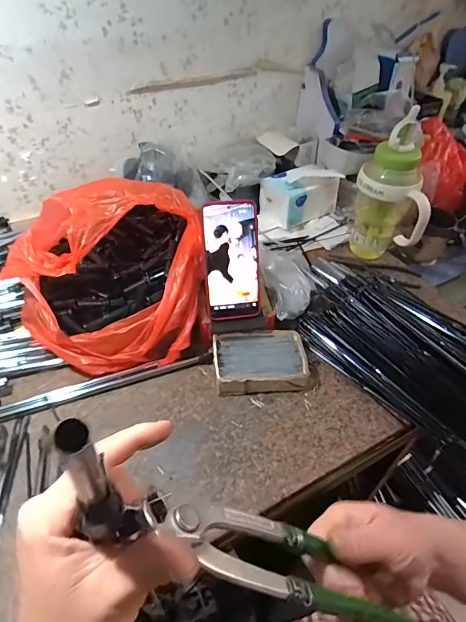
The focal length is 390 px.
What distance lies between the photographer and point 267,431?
1.686ft

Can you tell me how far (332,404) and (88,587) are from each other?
0.43 metres

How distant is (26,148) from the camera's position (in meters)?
0.69

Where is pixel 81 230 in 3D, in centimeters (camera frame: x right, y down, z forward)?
(-19.6, -10.5, 50.5)

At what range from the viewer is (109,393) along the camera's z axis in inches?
21.73

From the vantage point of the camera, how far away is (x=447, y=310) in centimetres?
71.0

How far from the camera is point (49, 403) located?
53.9 cm

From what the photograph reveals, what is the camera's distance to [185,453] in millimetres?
488

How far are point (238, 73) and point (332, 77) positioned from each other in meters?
0.26

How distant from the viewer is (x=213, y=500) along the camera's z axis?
44.5 centimetres

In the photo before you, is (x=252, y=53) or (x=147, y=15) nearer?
(x=147, y=15)

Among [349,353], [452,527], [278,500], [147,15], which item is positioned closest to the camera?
[452,527]

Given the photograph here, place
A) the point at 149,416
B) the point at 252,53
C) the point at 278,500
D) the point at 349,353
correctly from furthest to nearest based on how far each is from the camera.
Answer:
the point at 252,53 → the point at 349,353 → the point at 149,416 → the point at 278,500

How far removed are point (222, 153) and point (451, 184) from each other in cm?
52.3

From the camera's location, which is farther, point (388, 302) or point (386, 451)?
point (388, 302)

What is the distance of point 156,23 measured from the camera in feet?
2.19

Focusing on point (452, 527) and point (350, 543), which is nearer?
point (350, 543)

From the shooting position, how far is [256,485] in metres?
0.46

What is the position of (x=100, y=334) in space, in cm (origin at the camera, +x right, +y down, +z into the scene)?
(-17.9, 3.2, 52.6)

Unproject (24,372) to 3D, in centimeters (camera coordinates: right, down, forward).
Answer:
(-29.7, 8.7, 55.4)

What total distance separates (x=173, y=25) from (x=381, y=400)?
0.71 m

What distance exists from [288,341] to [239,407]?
128 mm

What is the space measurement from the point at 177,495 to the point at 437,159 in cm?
87.7
